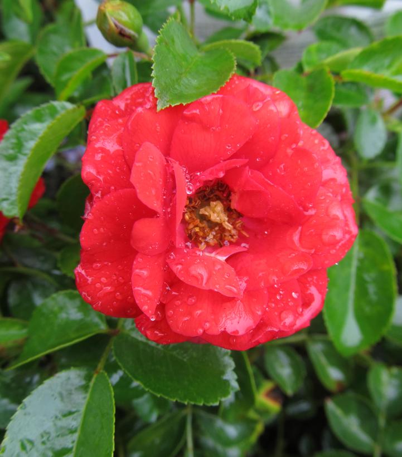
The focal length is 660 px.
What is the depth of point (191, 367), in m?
0.151
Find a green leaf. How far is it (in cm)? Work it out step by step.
Pixel: (361, 294)
Endpoints: (346, 355), (374, 233)
Apparent size = sqrt((374 - 346)^2 + (355 - 233)^2) = 125 px
Physical size: about 3.6 cm
Distance from the camera = focal length * physical size / apparent size = 660 * 3.6 / 125 = 19.0 cm
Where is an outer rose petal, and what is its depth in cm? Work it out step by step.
Pixel: (110, 254)
Endpoints: (104, 313), (116, 191)
Apparent size = sqrt((116 - 104)^2 + (313 - 191)^2) = 123 px
Physical size: about 2.5 cm
Distance from the camera = focal length * physical size / apparent size = 660 * 2.5 / 123 = 13.4 cm
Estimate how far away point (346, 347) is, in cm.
18.4
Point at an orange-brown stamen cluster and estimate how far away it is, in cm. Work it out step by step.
Pixel: (212, 216)
Endpoints: (207, 185), (216, 244)
Apparent size = sqrt((216 - 207)^2 + (244 - 185)^2) = 60 px
Physical size: about 1.4 cm
Distance from the camera = focal length * physical size / apparent size = 660 * 1.4 / 60 = 15.4 cm
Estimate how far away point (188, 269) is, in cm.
13.1
